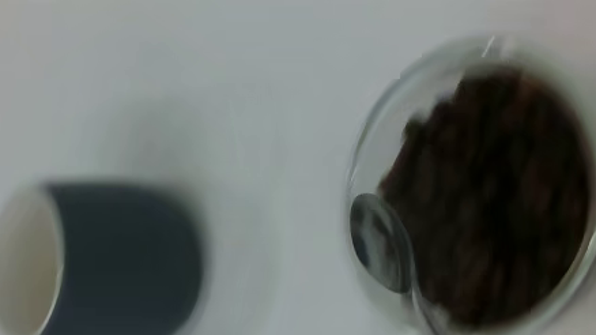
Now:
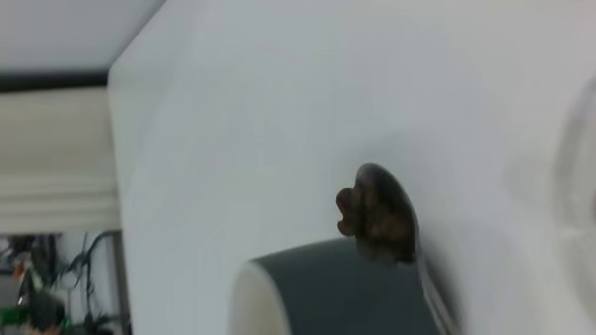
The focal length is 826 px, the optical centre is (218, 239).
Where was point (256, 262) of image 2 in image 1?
[43, 189]
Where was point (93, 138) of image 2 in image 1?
out of view
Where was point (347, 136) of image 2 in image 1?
[129, 91]
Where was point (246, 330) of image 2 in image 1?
[11, 251]
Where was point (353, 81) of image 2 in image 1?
[145, 42]
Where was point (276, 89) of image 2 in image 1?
[60, 27]
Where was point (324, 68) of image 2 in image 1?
[117, 22]
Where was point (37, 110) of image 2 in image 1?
out of view
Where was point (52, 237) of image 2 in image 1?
out of view
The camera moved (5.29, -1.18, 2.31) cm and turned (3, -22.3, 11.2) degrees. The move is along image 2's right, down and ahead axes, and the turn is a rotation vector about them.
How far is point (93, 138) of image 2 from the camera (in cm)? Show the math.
Match in image 1: out of view, so can't triangulate
Depth by eye ≈ 99.3 cm
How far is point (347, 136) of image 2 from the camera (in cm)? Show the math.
Match in image 1: (129, 91)
Lens distortion: small
Corrected for the turn = (129, 91) rotated by (-3, 22.3, -11.2) degrees = (430, 120)
Shift in x = 430 − 347 = 83 px
Pixels from centre = 430 − 218 = 212 px
Depth = (focal length × move right − pixels from centre × move ahead) / shift = (826 × 5.29 − 212 × 2.31) / 83 = (4369.54 − 489.72) / 83 = 3879.82 / 83 = 46.7 cm
